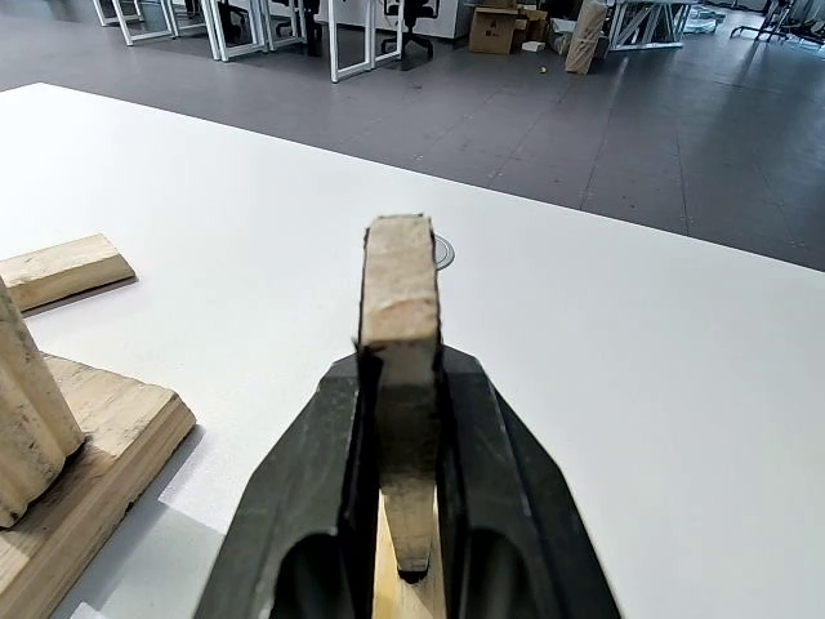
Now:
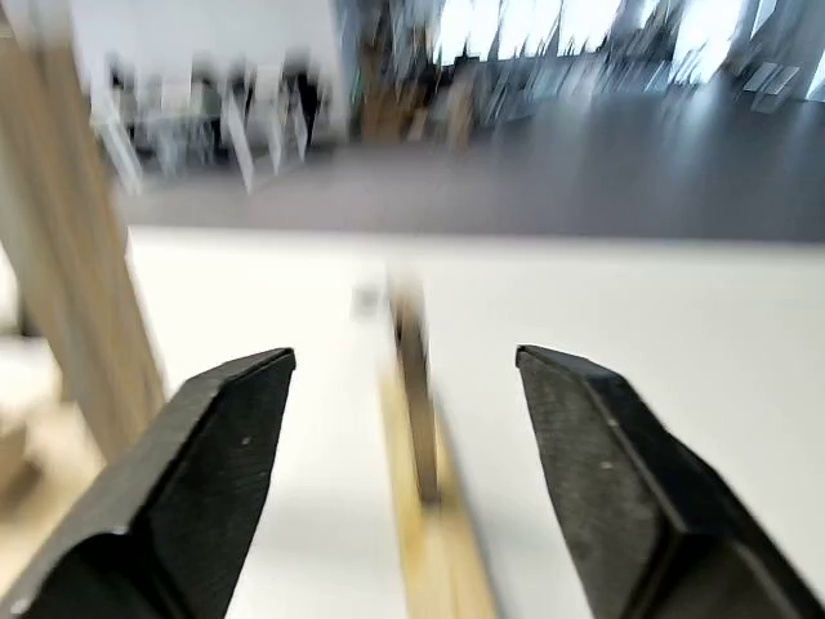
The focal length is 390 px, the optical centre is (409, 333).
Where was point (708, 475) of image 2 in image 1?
on the gripper
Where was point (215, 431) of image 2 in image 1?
on the gripper
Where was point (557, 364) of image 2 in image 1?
on the gripper
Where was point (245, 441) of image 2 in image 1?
on the gripper
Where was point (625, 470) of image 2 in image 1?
on the gripper
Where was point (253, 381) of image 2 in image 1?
on the gripper
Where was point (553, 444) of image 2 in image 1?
on the gripper
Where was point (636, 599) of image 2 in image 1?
on the gripper
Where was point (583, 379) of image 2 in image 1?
on the gripper
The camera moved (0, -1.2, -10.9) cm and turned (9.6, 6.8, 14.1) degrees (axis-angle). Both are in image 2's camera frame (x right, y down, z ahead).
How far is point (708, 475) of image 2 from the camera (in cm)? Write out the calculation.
In image 1: it moves with the camera, so can't triangulate
Estimated depth: about 5.6 cm
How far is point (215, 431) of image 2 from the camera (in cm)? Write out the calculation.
In image 1: it moves with the camera, so can't triangulate
Estimated depth: about 6.4 cm
